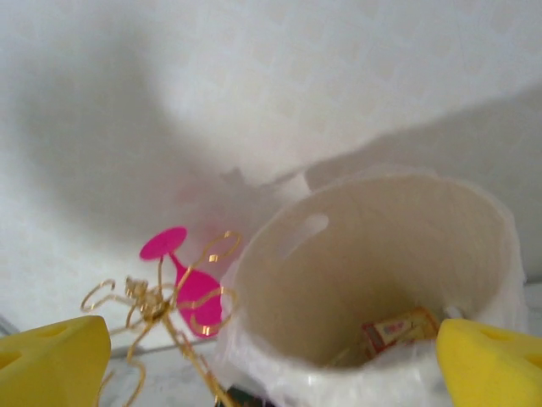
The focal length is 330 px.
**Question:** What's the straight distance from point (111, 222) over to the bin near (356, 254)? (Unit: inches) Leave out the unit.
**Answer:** 16

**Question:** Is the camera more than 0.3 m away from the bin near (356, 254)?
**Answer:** yes

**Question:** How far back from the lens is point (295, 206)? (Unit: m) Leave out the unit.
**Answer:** 0.43

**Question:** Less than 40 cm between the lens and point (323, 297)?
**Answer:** no

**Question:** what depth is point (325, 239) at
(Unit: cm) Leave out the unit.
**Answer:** 46

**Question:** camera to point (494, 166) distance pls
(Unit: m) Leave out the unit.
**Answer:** 0.45

